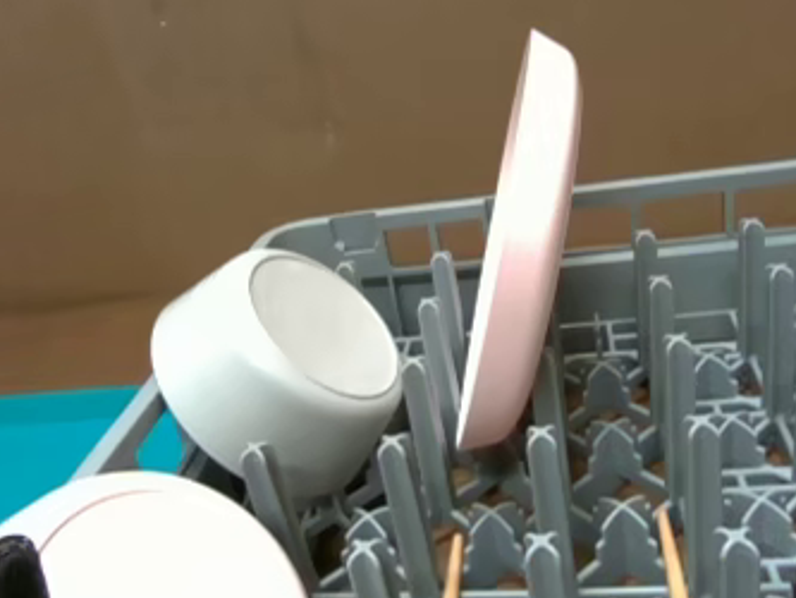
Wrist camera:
(1) Measure the width of the bowl from the image. [cm]
Solution: 10.7
(2) Could you estimate how far the plate is from the camera, in cm?
Solution: 26.7
